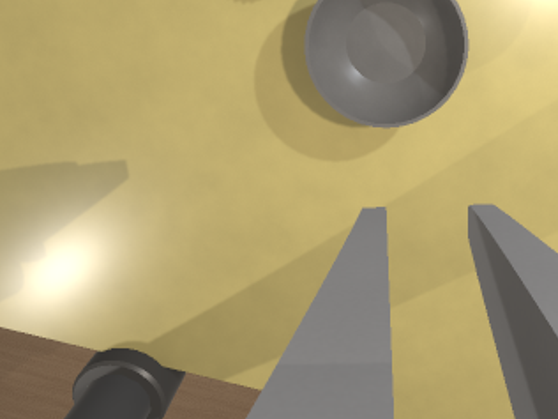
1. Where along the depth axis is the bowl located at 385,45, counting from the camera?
About 36.7 cm
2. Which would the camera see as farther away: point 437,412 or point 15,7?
Point 437,412
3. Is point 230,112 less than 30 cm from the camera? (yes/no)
No
